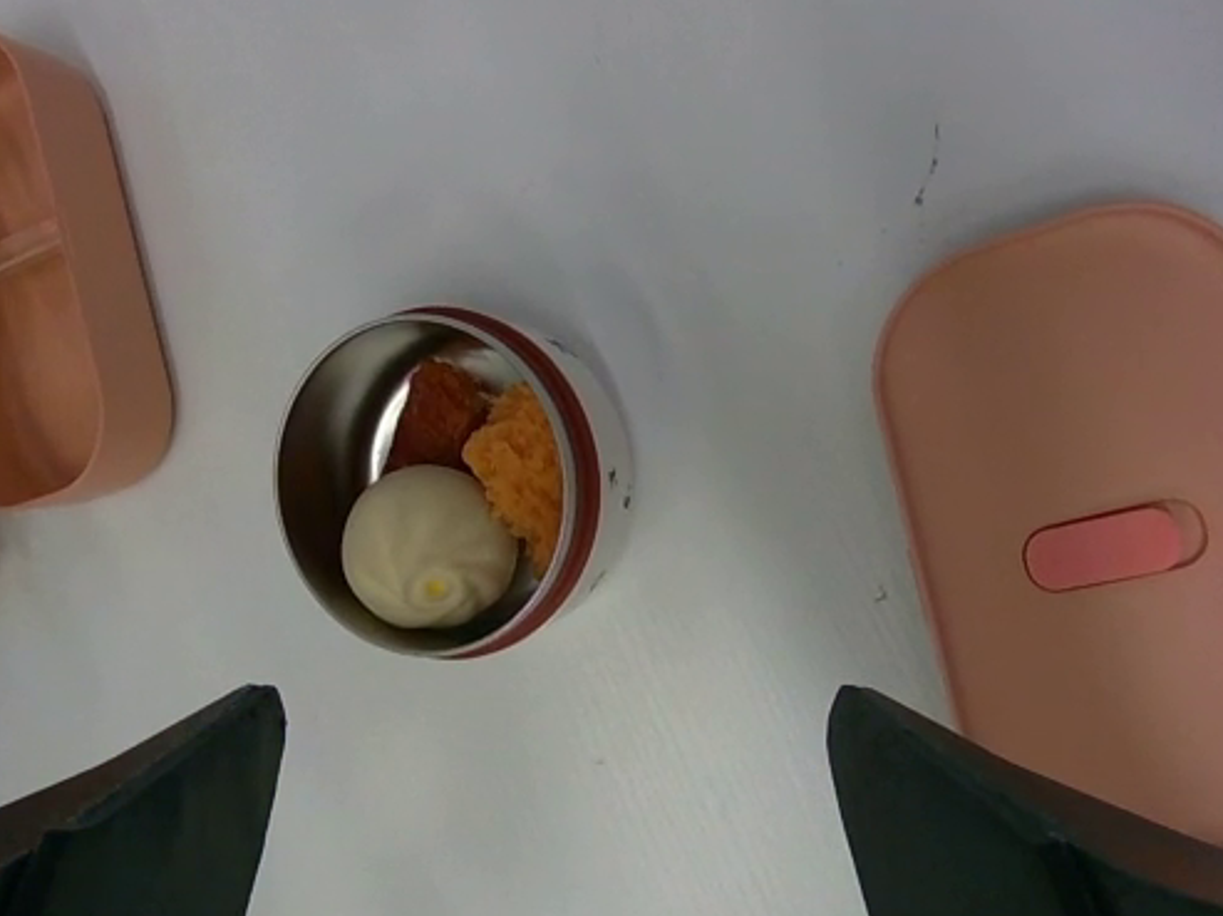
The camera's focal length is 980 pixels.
If you measured straight from the round bowl located at (591, 472) to the white bun located at (425, 547) with a ruler, what would you get, in inches?
2.3
The pink lid located at (1125, 525) — depth, in inches?
10.8
the white bun located at (425, 547) how wide
[inches]
2.2
